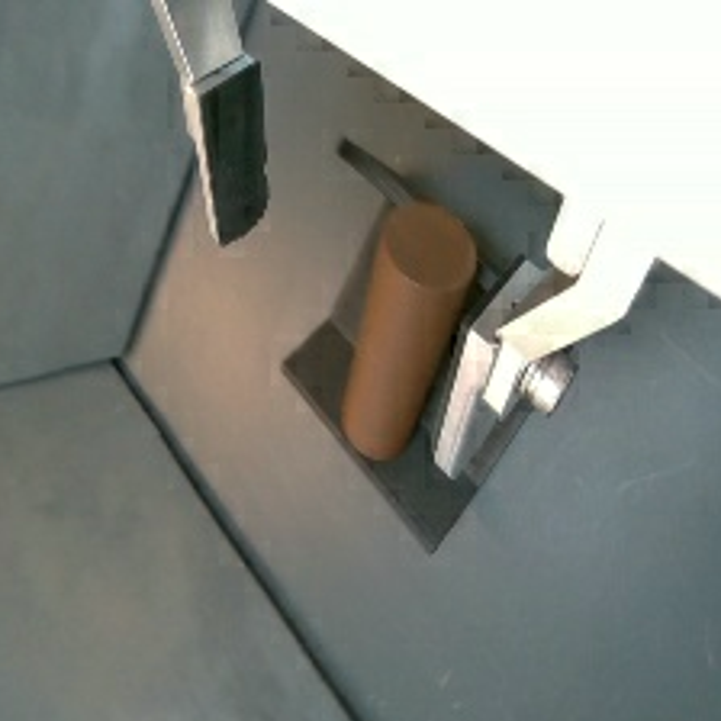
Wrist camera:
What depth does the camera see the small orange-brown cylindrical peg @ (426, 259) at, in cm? 20.3 cm or so.
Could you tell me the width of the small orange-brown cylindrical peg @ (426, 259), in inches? roughly 1.5 in
